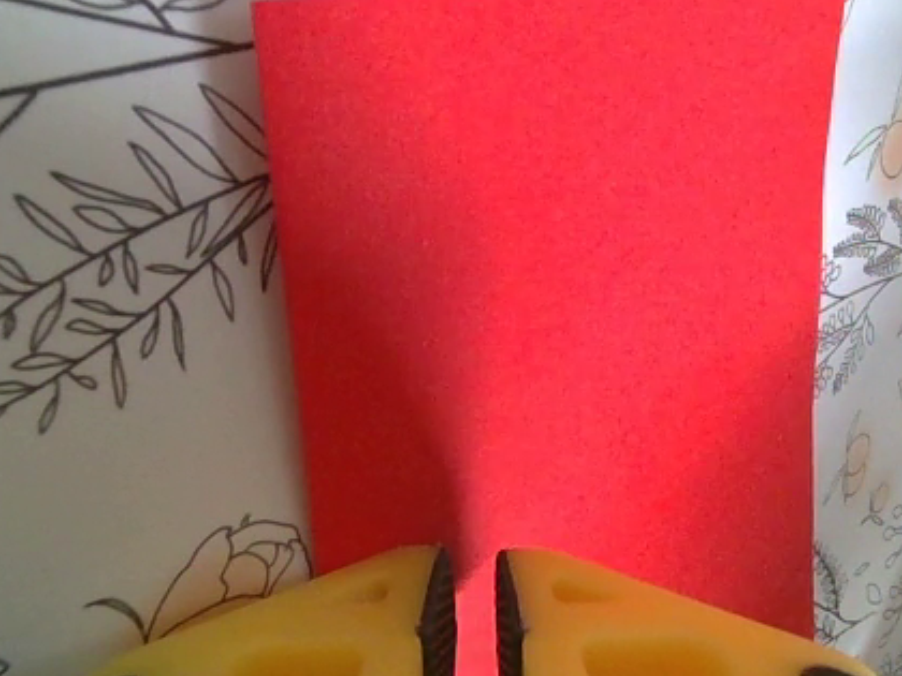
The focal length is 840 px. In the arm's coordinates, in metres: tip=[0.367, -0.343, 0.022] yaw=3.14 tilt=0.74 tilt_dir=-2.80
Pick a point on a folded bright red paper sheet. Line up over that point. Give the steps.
Folded bright red paper sheet: pixel (546, 277)
Where the gripper would land: (463, 578)
Offset right in the image ≈ 0.010 m
Offset up in the image ≈ 0.033 m
Image right, in the arm's axes = (cos(yaw), sin(yaw)) = (cos(3.14), sin(3.14)) = (-1.000, 0.002)
Image up, in the arm's axes = (-sin(yaw), cos(yaw)) = (-0.002, -1.000)
Move = offset right × image right + offset up × image up = 0.010 × (-1.000, 0.002) + 0.033 × (-0.002, -1.000) = (-0.010, -0.033) m
New position = tip + move = (0.367, -0.343) + (-0.010, -0.033) = (0.357, -0.376) m
Distance to move = √((-0.010)² + (-0.033)²) = 0.034 m
Already lined up (within 0.02 m)? 0.034 ≥ 0.02, so no
